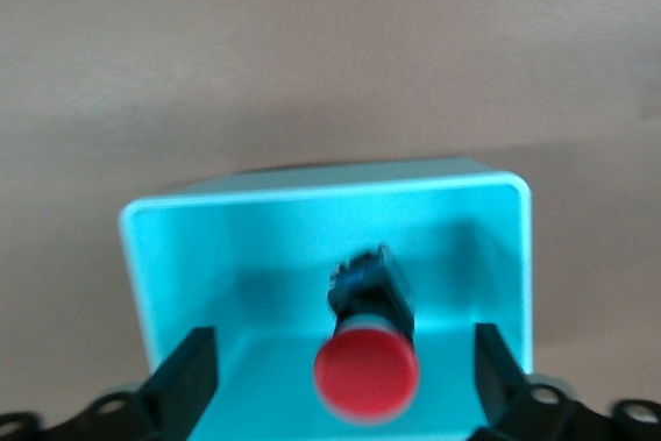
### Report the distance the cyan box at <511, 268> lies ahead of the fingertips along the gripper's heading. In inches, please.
0.5 inches

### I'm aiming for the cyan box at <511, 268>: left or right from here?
right

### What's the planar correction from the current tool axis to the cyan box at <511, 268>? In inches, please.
2.5 inches right, then 0.9 inches up

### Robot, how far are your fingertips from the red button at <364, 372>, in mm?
14 millimetres

